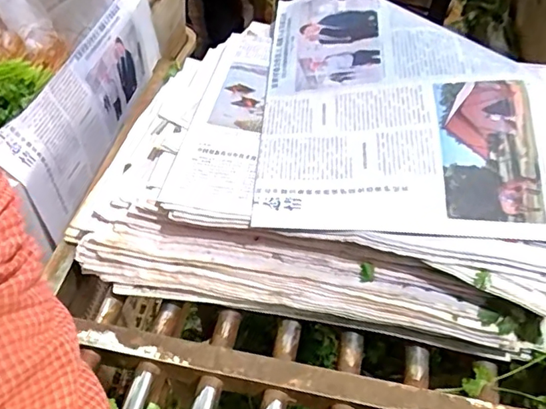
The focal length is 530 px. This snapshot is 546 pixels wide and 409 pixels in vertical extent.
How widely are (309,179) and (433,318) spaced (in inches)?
6.35

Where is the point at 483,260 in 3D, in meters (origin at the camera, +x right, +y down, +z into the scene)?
(0.168, 0.046, 0.434)

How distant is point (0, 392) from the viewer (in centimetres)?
29.4

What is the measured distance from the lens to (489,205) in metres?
0.450

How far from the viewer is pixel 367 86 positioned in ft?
1.785

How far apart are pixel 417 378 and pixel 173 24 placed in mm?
1295

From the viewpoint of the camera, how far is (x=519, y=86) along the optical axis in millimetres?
500

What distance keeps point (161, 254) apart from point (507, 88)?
1.142 ft

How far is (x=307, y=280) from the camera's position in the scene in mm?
466

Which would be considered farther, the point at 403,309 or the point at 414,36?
the point at 414,36

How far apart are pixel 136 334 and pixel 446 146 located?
0.321 m

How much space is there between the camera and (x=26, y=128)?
22.78 inches

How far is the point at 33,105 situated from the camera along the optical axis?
59.5cm

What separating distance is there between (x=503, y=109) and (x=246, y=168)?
23.3cm

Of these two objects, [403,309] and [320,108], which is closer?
[403,309]

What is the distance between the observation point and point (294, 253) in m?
0.476

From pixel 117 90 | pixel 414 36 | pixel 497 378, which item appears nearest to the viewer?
pixel 497 378

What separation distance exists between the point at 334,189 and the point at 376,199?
3.6 centimetres

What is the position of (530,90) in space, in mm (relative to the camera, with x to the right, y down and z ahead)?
(227, -99, 497)

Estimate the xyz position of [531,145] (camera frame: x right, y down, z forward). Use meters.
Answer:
(0.215, -0.048, 0.466)

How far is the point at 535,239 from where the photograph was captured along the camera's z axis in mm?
440

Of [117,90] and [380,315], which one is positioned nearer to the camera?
[380,315]

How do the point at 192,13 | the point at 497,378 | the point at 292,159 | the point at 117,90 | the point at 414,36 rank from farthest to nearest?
the point at 192,13, the point at 117,90, the point at 414,36, the point at 292,159, the point at 497,378
